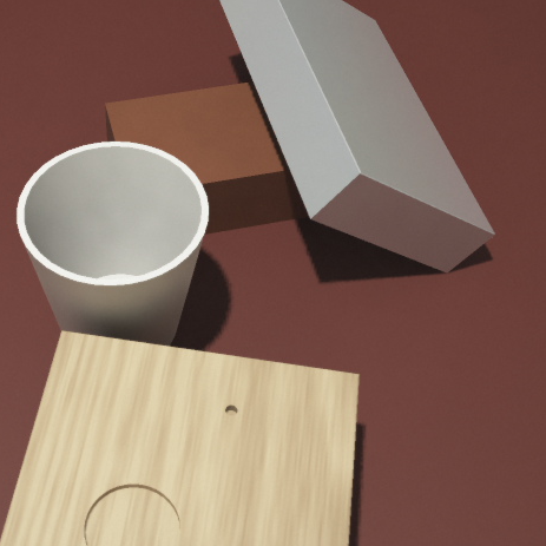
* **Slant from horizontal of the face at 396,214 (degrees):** 90
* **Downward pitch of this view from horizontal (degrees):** 52
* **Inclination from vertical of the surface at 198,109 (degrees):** 90
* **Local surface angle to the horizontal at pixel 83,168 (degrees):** 81
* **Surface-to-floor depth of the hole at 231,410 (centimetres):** 0.4
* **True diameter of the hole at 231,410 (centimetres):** 0.5
